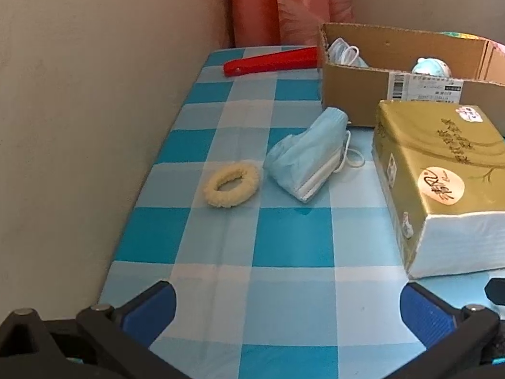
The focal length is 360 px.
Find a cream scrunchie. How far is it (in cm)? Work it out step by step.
Pixel: (231, 184)
Edge pixels: (202, 192), (261, 177)
Span in pixels = √((261 − 202)² + (192 − 177)²) = 61 px
Real span ≈ 4.8 cm
Depth = focal length × real span / span in pixels = 360 × 4.8 / 61 = 28.3 cm
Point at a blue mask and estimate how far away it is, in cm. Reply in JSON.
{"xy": [311, 160], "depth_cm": 27.9}
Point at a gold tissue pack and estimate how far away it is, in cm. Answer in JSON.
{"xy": [450, 179], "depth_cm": 20.2}
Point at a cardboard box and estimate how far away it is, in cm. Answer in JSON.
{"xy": [426, 90], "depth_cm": 30.7}
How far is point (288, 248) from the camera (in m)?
0.248
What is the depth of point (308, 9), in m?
0.533
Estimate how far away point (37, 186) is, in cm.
16.3
